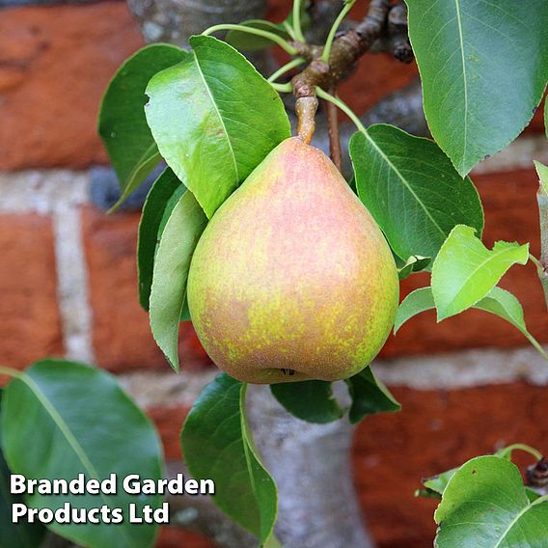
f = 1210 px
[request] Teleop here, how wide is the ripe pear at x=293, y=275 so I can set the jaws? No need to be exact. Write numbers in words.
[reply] Eight centimetres
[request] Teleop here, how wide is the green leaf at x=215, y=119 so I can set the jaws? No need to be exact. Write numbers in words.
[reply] Five centimetres
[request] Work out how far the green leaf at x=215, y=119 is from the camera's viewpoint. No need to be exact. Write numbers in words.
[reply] Forty-seven centimetres
